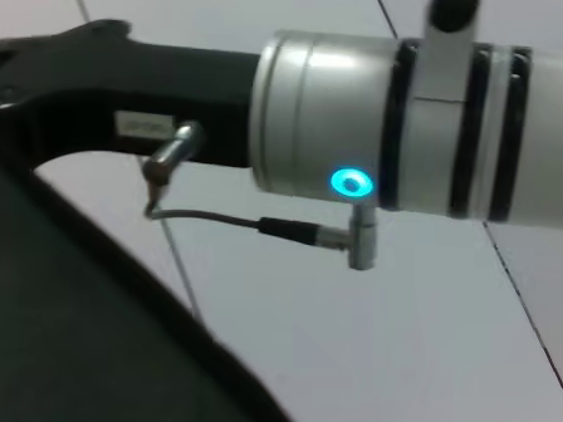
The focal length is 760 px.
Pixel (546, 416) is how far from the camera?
70.9 centimeters
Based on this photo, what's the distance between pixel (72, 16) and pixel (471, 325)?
42.7 centimeters
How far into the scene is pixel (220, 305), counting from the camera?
57.7 centimeters
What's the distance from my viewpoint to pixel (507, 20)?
74.4 centimeters
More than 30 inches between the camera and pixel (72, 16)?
no
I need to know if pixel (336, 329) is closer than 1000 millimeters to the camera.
yes
